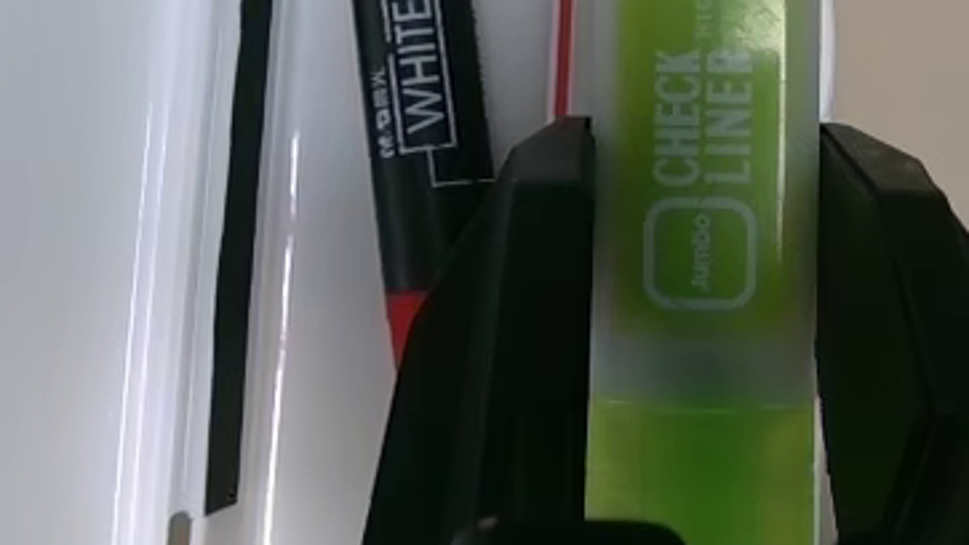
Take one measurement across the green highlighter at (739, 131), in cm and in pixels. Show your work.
True span ~ 2.3 cm
Edges: (595, 131), (817, 132)
Span in pixels = sqrt((817 - 595)**2 + (132 - 131)**2) = 222 px
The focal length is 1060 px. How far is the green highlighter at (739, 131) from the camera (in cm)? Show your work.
Distance = focal length * true span / span in pixels = 1060 * 2.3 / 222 = 11.0 cm
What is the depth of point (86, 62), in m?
0.15
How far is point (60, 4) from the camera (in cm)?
14.3
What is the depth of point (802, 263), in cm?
11.0
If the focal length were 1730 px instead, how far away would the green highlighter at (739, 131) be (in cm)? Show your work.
Distance = focal length * true span / span in pixels = 1730 * 2.3 / 222 = 17.9 cm
